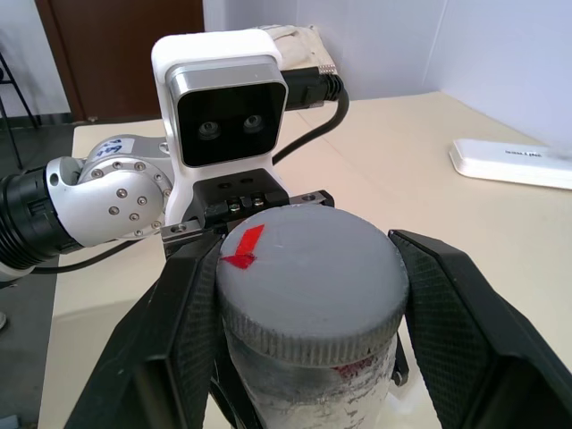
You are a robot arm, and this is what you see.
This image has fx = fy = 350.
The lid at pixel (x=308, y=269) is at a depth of 85 mm.
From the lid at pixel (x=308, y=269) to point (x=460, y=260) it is 33 mm.
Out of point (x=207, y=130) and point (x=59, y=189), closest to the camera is point (x=207, y=130).
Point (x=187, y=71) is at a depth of 122 mm.
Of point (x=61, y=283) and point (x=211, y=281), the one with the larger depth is point (x=61, y=283).
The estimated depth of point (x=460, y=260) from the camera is 72 mm.
